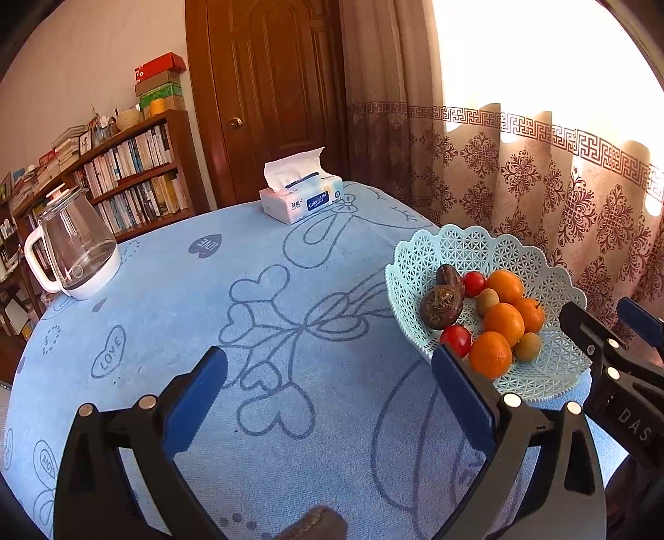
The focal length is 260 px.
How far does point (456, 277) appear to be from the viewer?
228 millimetres

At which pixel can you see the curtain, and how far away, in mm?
(539, 182), 450 mm

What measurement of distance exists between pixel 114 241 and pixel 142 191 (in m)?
0.941

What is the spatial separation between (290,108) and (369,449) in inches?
55.75

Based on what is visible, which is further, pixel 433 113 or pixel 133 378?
pixel 433 113

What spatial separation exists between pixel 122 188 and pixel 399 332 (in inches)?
56.83

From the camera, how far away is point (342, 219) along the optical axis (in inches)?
15.87

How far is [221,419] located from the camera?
168mm

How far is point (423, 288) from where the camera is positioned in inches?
9.69

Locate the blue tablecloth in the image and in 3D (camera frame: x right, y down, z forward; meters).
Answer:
(174, 315), at (-0.186, 0.050, 0.263)

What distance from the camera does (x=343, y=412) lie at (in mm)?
170

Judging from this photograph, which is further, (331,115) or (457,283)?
(331,115)

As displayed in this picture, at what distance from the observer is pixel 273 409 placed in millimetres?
175

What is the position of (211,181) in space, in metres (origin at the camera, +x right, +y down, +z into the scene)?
(-0.663, -0.521, 1.255)

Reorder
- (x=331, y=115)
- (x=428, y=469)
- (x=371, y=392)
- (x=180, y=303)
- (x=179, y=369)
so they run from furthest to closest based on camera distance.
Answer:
1. (x=331, y=115)
2. (x=180, y=303)
3. (x=179, y=369)
4. (x=371, y=392)
5. (x=428, y=469)

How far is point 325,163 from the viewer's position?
132.7 cm

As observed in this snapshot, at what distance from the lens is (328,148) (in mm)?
1287

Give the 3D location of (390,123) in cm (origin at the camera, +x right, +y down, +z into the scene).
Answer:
(24.3, -60.1, 87.1)

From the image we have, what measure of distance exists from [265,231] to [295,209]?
60 mm
